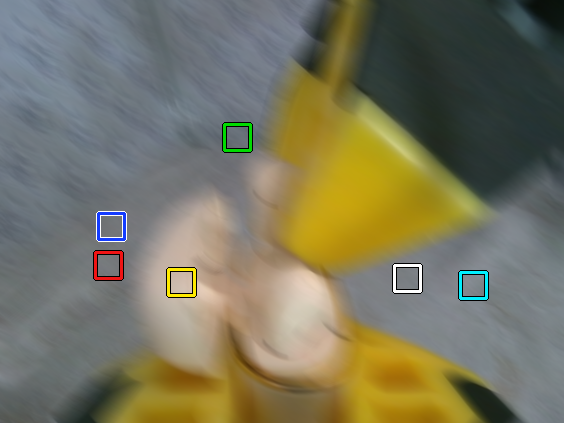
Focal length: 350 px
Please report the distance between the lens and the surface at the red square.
17.6 inches.
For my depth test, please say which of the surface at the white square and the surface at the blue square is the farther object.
The surface at the blue square.
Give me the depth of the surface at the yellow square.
2.2 inches.
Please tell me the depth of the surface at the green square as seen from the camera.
32.4 inches.
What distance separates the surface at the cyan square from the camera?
13.1 inches.
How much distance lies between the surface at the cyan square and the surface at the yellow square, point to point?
13.7 inches.
